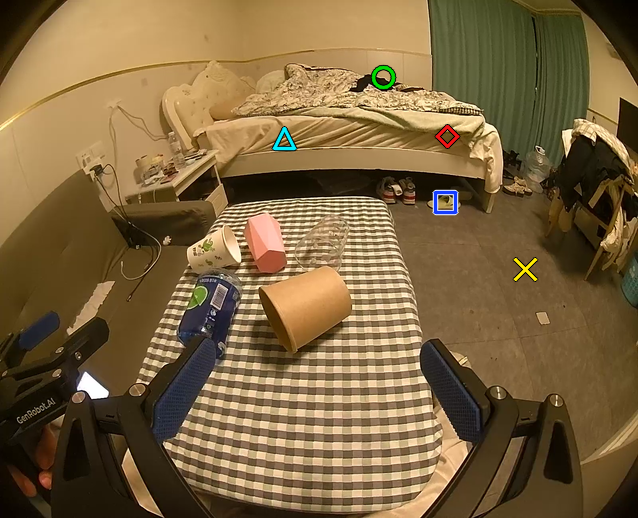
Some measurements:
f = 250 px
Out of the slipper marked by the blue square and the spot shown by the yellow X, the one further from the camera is the slipper marked by the blue square.
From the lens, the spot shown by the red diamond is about one hundred thirteen centimetres away.
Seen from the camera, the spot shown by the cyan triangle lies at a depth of one hundred twenty-nine centimetres.
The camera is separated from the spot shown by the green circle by two hundred three centimetres.
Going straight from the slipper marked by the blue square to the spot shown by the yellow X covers seventy centimetres.
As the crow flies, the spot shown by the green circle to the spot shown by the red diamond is one hundred sixty-one centimetres.
